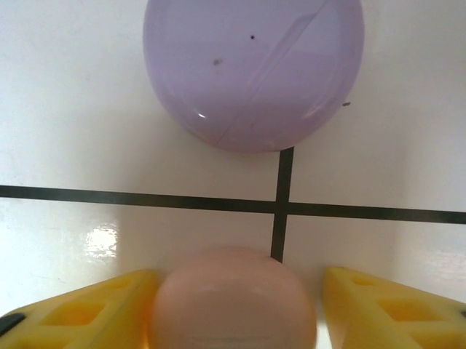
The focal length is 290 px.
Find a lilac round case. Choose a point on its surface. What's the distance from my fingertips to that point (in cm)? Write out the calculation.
Where the fingertips would meet: at (239, 283), depth ≈ 9.3 cm
Lilac round case: at (253, 73), depth ≈ 6.2 cm
Forward = object depth - fingertip depth = 6.2 - 9.3 = -3.1 cm
Right of the fingertips ≈ 0.2 cm
Down from the fingertips ≈ -5.7 cm
Total distance = √(forward² + right² + down²) = √((-3.1)² + 0.2² + (-5.7)²) = 6.5 cm
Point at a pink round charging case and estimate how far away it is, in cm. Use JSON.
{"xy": [233, 302], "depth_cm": 7.3}
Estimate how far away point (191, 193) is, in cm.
8.7
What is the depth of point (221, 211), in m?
0.088
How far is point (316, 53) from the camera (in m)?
0.061
